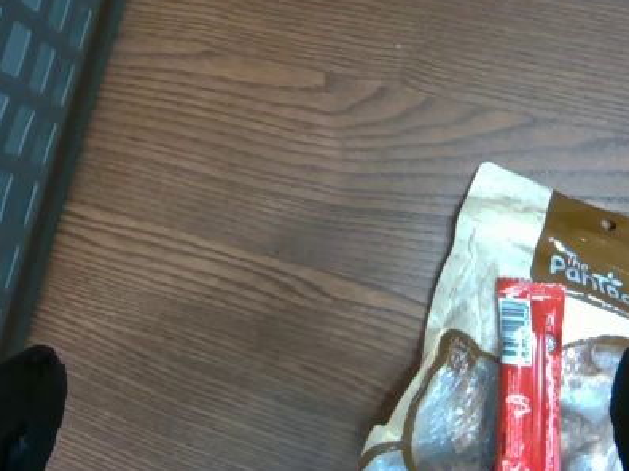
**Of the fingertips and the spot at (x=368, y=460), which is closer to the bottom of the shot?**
the spot at (x=368, y=460)

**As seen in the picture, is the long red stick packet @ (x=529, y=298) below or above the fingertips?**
above

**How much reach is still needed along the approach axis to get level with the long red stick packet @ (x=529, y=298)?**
14 cm

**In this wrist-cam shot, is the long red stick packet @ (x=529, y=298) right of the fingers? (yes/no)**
yes

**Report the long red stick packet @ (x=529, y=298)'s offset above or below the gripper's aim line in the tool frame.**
down: 9 cm

